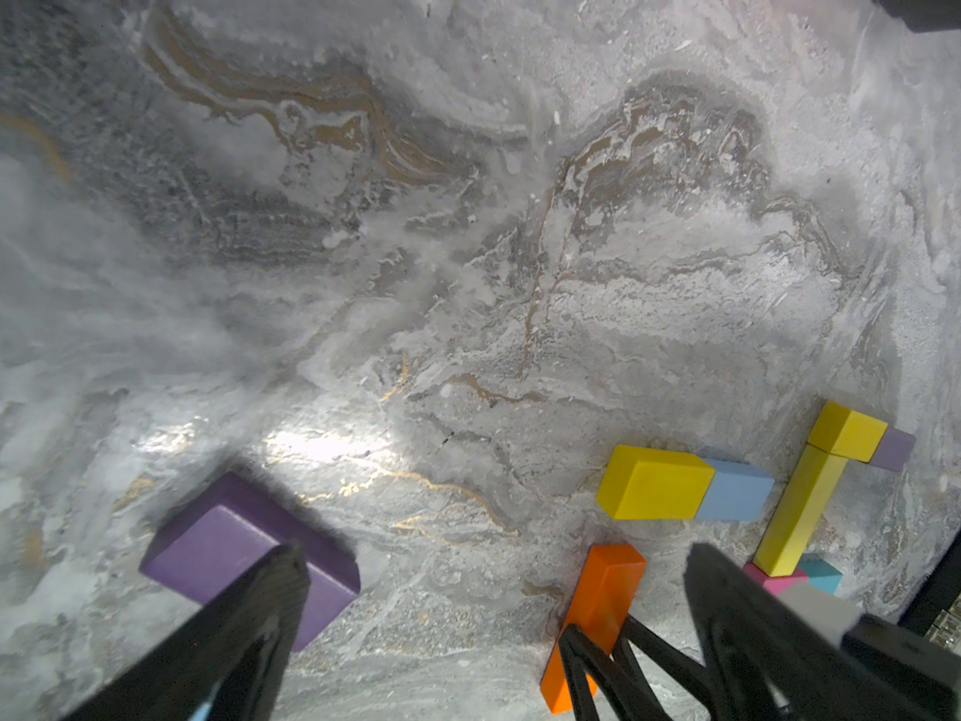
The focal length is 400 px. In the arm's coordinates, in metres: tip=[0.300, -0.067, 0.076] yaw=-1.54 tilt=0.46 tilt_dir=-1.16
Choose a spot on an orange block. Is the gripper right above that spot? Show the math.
Orange block: at (614, 566)
Where the gripper would land: (423, 434)
Error right in the image ≈ 0.091 m
Error up in the image ≈ -0.088 m
Image right, in the arm's axes = (cos(yaw), sin(yaw)) = (cos(-1.54), sin(-1.54)) = (0.031, -1.000)
Image up, in the arm's axes = (-sin(yaw), cos(yaw)) = (1.000, 0.031)
Move = error right × image right + error up × image up = 0.091 × (0.031, -1.000) + (-0.088) × (1.000, 0.031) = (-0.085, -0.094) m
New position = tip + move = (0.300, -0.067) + (-0.085, -0.094) = (0.215, -0.161) m
Length of the move = √((-0.085)² + (-0.094)²) = 0.127 m
Lined up (within 0.02 m)? 0.127 ≥ 0.02, so no
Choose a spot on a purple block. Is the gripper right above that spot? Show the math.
Purple block: at (226, 529)
Where the gripper would land: (423, 434)
Error right in the image ≈ -0.063 m
Error up in the image ≈ -0.009 m
Image right, in the arm's axes = (cos(yaw), sin(yaw)) = (cos(-1.54), sin(-1.54)) = (0.031, -1.000)
Image up, in the arm's axes = (-sin(yaw), cos(yaw)) = (1.000, 0.031)
Move = error right × image right + error up × image up = -0.063 × (0.031, -1.000) + (-0.009) × (1.000, 0.031) = (-0.011, 0.063) m
New position = tip + move = (0.300, -0.067) + (-0.011, 0.063) = (0.289, -0.004) m
Length of the move = √((-0.011)² + 0.063²) = 0.064 m
Lined up (within 0.02 m)? 0.064 ≥ 0.02, so no
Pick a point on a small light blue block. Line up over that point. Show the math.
Small light blue block: at (742, 484)
Where the gripper would land: (423, 434)
Error right in the image ≈ 0.174 m
Error up in the image ≈ -0.063 m
Image right, in the arm's axes = (cos(yaw), sin(yaw)) = (cos(-1.54), sin(-1.54)) = (0.031, -1.000)
Image up, in the arm's axes = (-sin(yaw), cos(yaw)) = (1.000, 0.031)
Move = error right × image right + error up × image up = 0.174 × (0.031, -1.000) + (-0.063) × (1.000, 0.031) = (-0.058, -0.176) m
New position = tip + move = (0.300, -0.067) + (-0.058, -0.176) = (0.242, -0.243) m
Length of the move = √((-0.058)² + (-0.176)²) = 0.185 m
Lined up before moving (within 0.02 m)? 0.185 ≥ 0.02, so no
